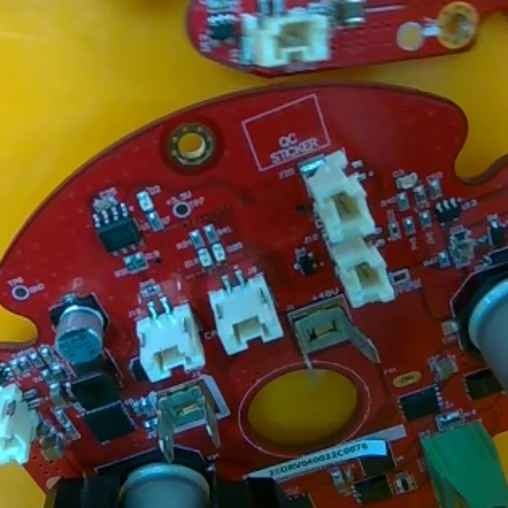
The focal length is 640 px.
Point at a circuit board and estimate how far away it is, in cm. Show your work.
Location: (170, 281)
Edge pixels: (13, 244), (472, 344)
Span in the image = √((472 − 13)² + (344 − 244)²) = 470 px
Actual span ≈ 7.0 cm
Distance from the camera = focal length × actual span ÷ span in the image = 640 × 7.0 ÷ 470 = 9.5 cm
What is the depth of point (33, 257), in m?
0.090
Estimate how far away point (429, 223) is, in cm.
9.0
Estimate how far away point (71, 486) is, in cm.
9.6
